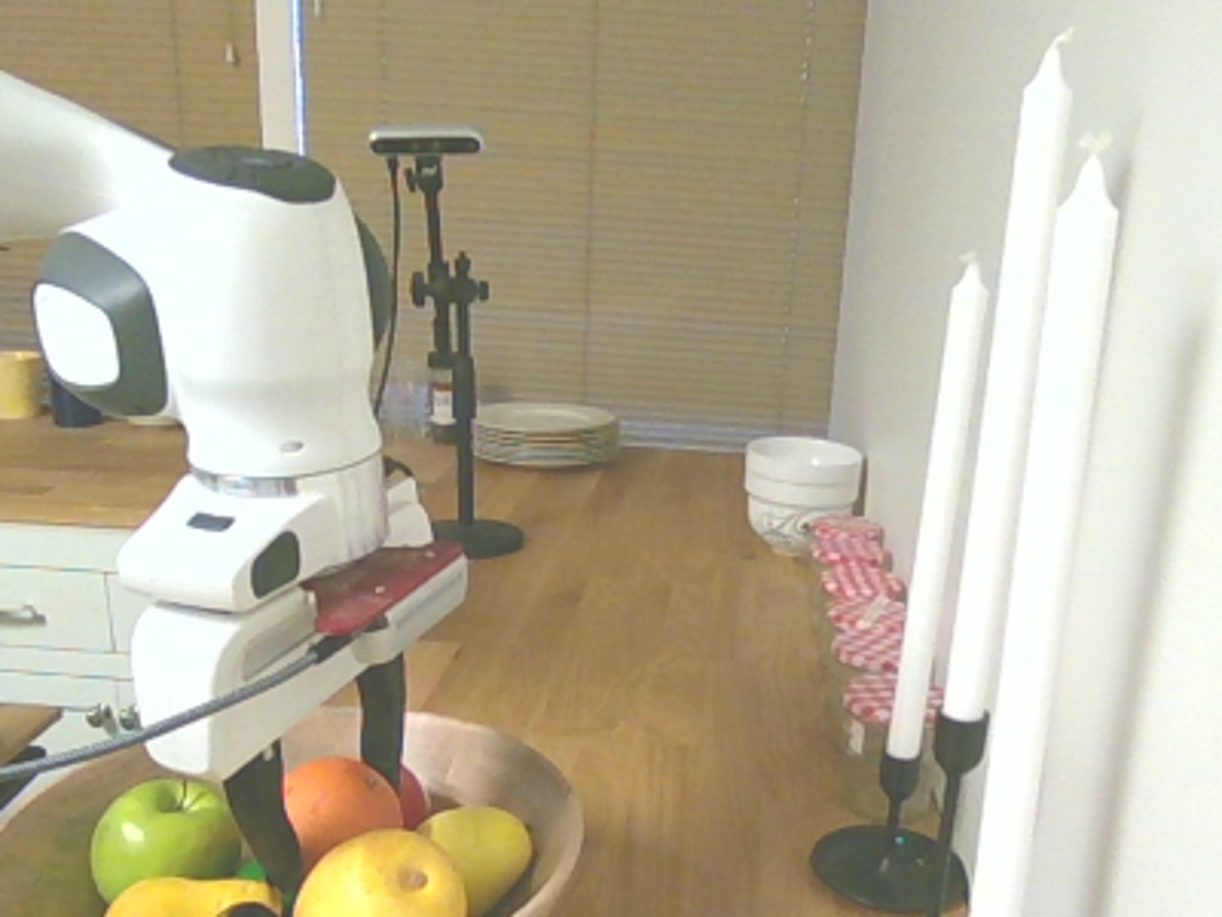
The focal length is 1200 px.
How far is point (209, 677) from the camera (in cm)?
50.0
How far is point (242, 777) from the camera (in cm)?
56.5
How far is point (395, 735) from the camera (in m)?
0.666
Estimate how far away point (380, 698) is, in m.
0.649
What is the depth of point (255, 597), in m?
0.505
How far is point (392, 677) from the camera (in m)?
0.653
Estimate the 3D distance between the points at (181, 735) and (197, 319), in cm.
17.5
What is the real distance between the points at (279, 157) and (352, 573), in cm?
18.6
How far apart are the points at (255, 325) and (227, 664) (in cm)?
14.4
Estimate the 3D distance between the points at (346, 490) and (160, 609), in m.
0.094
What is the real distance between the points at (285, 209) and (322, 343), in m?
0.055
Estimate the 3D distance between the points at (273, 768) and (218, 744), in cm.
5.5
